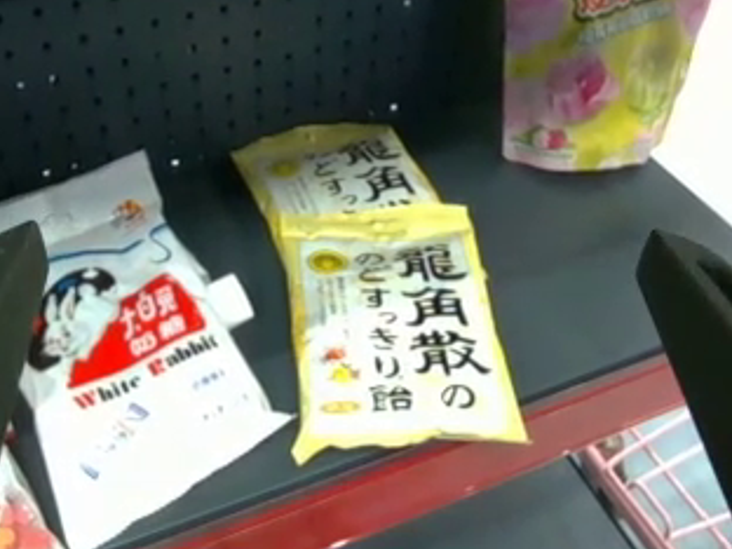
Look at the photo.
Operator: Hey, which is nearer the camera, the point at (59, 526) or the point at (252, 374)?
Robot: The point at (59, 526).
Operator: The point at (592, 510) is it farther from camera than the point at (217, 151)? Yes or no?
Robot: Yes.
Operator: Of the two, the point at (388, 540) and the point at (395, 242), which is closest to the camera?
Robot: The point at (395, 242).
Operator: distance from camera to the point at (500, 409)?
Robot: 0.45 metres.
